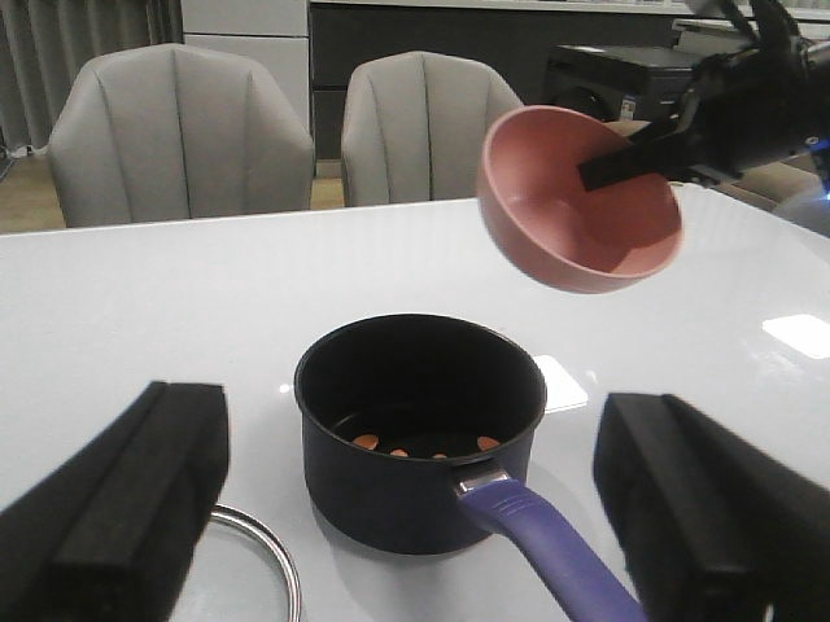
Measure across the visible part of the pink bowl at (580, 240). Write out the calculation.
Real span: about 13.0 cm
Opposite edges: (494, 123), (642, 276)
Apparent span = sqrt((642 - 494)^2 + (276 - 123)^2) = 213 px
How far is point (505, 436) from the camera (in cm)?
47.5
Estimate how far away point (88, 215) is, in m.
1.177
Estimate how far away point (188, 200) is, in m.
1.326
